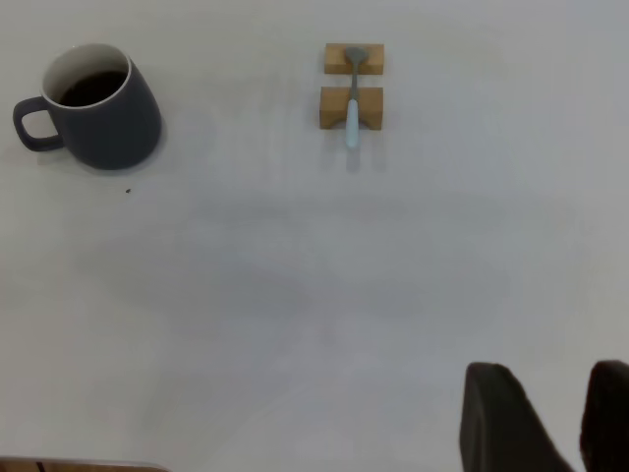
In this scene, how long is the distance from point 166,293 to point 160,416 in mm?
104

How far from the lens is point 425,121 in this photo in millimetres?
598

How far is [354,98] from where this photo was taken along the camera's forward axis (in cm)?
57.4

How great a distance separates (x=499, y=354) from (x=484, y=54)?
1.069ft

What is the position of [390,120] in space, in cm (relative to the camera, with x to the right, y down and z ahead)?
(8.1, -12.1, 59.9)

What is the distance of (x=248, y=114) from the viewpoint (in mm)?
606

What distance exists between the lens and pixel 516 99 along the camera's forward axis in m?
0.609

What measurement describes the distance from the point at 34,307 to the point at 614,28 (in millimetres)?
647

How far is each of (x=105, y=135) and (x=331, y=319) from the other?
0.832 ft

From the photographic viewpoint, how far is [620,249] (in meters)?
0.531

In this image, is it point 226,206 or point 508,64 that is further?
point 508,64

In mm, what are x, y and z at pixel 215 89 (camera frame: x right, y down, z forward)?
(-97, -156, 620)

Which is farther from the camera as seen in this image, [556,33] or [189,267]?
[556,33]

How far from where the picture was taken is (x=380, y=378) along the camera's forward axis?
48.3cm

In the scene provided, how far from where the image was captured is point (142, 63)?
63.7 centimetres

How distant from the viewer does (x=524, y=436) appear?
3.69 inches

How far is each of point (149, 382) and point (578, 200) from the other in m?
0.411

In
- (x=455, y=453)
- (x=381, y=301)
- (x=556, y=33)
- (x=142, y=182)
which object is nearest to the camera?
(x=455, y=453)

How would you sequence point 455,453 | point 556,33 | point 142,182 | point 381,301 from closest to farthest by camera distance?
point 455,453, point 381,301, point 142,182, point 556,33

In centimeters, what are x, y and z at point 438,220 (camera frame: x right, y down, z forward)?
(11.8, -1.9, 54.8)

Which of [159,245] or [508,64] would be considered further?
[508,64]

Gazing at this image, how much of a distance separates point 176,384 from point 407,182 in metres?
0.276

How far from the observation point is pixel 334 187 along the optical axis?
566mm
